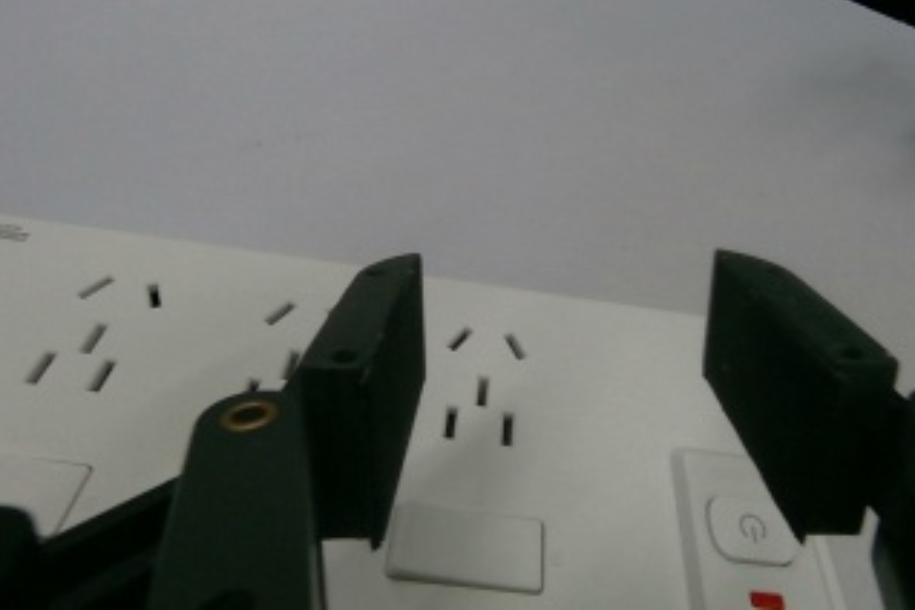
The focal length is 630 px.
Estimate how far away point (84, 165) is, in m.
0.212
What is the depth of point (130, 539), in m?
0.063
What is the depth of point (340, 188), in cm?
22.3
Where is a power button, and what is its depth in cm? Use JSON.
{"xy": [752, 533], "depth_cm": 12.8}
